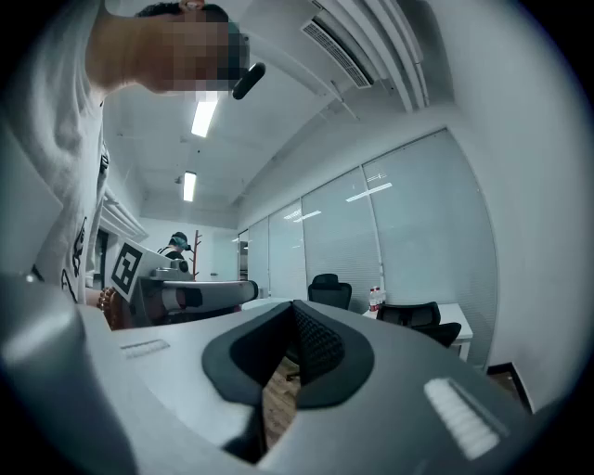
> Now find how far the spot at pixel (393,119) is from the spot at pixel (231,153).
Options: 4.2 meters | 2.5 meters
2.5 meters
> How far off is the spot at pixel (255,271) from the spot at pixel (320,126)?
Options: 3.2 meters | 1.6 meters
3.2 meters
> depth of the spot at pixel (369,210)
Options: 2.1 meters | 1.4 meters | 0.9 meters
1.4 meters
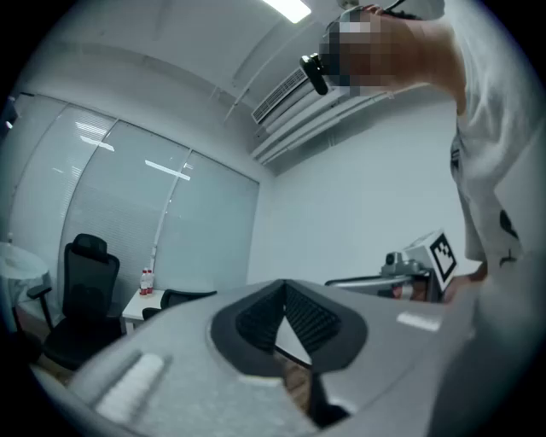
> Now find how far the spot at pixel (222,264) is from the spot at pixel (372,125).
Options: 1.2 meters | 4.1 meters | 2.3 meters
2.3 meters
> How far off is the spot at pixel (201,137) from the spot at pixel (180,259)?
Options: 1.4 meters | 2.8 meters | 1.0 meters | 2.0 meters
1.4 meters
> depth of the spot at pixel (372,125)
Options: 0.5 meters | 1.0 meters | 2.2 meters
1.0 meters
